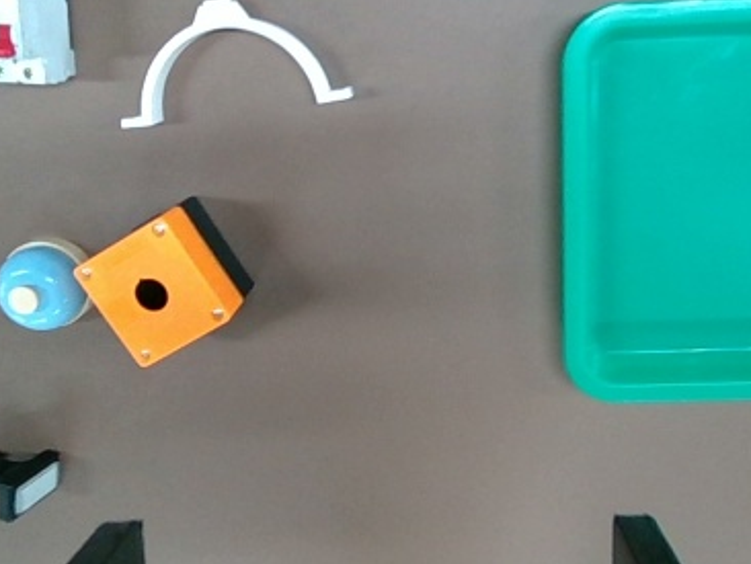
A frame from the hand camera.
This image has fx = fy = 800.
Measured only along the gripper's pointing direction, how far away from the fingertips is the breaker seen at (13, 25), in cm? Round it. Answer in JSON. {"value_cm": 31}
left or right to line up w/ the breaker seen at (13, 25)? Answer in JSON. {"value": "left"}
